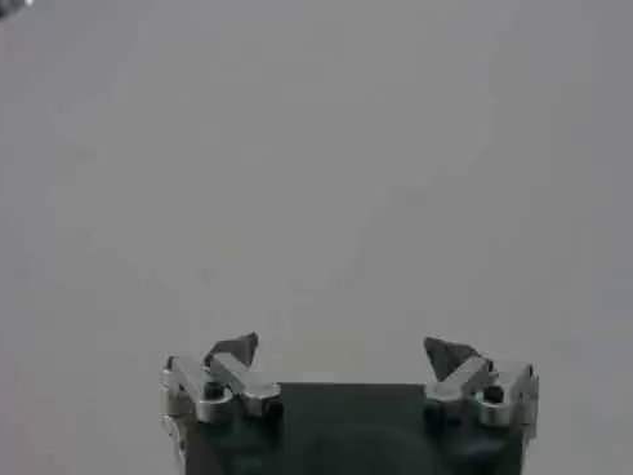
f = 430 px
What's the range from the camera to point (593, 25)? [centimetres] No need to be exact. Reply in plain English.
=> 76 cm.
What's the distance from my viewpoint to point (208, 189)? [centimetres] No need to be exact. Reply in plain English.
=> Depth: 61 cm.
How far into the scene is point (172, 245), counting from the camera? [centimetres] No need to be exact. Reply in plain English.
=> It's about 59 cm away.
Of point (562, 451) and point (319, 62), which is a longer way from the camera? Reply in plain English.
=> Looks like point (319, 62).
